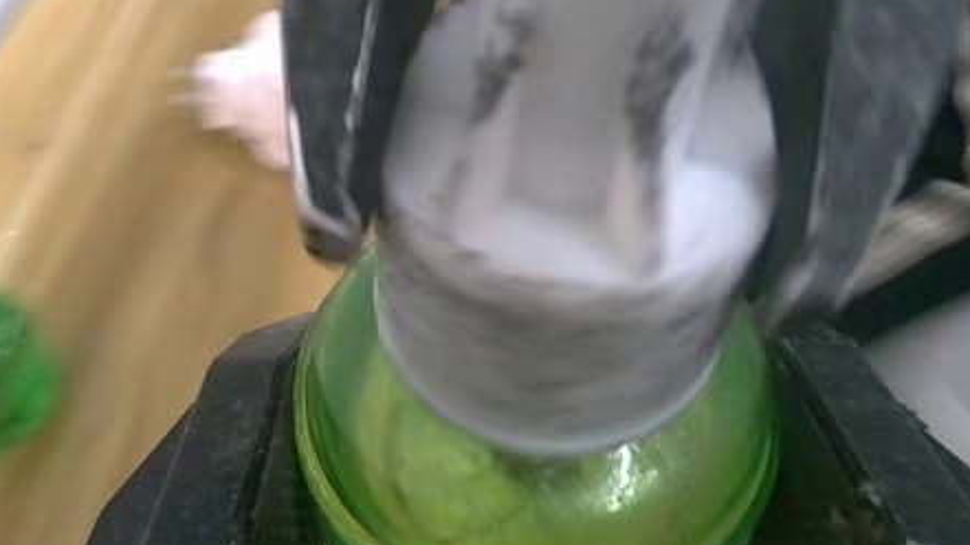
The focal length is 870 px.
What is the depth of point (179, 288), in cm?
29.2
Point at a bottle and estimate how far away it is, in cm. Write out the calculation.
Location: (539, 451)
Edge pixels: (381, 213), (765, 226)
Apparent span = √((765 − 381)² + (226 − 213)²) = 384 px
Real span ≈ 2.5 cm
Depth = focal length × real span / apparent span = 870 × 2.5 / 384 = 5.7 cm
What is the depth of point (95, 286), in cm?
29.0
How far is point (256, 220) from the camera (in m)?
0.316
